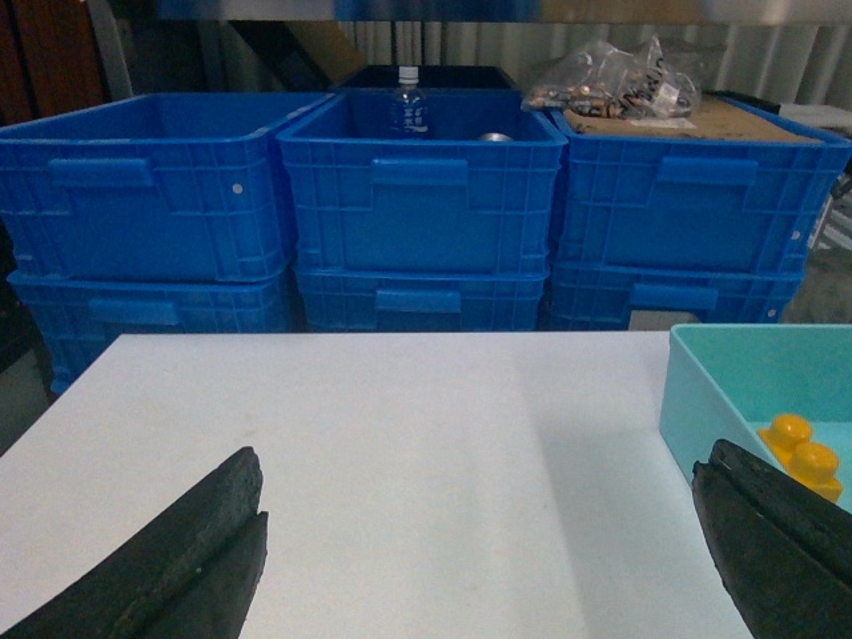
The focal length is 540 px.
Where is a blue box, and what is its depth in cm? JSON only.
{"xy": [450, 203], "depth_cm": 60.0}
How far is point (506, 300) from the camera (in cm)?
66.1
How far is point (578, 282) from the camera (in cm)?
68.9
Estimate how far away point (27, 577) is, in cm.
35.6
